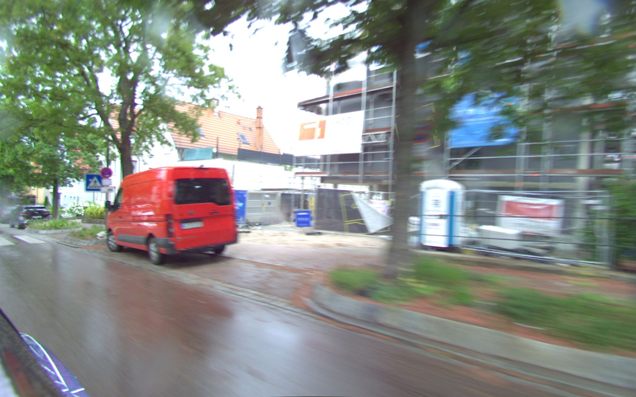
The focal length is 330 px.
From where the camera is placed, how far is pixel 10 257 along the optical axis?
32.6ft

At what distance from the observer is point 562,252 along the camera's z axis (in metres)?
9.42

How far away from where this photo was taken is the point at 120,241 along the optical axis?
33.0ft

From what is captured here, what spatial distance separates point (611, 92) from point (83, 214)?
1485 inches

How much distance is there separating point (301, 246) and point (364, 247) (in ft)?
7.01

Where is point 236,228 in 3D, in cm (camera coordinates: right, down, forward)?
(-210, 82, 903)

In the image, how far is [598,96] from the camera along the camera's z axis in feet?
18.6

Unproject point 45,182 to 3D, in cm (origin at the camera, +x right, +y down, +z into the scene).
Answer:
(-1688, -92, 2084)

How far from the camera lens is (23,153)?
1854 cm

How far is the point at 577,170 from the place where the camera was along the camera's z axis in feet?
34.7

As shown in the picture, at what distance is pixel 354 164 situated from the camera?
57.8 ft

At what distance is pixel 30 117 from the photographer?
38.2 feet

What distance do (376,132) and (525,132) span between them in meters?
8.51

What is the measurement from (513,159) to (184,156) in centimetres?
2207

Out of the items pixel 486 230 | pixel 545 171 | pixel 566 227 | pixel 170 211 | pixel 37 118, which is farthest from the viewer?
pixel 37 118

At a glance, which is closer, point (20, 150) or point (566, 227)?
point (566, 227)

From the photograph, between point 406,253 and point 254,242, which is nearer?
point 406,253

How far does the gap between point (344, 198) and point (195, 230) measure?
7125 mm

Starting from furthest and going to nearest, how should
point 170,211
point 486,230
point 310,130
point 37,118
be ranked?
point 310,130 → point 37,118 → point 486,230 → point 170,211

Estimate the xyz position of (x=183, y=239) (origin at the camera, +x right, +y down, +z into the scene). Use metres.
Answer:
(-3.12, 0.97, 7.92)

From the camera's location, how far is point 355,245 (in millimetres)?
11407

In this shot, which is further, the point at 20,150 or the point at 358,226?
the point at 20,150

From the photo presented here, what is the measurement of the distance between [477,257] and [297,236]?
785 centimetres
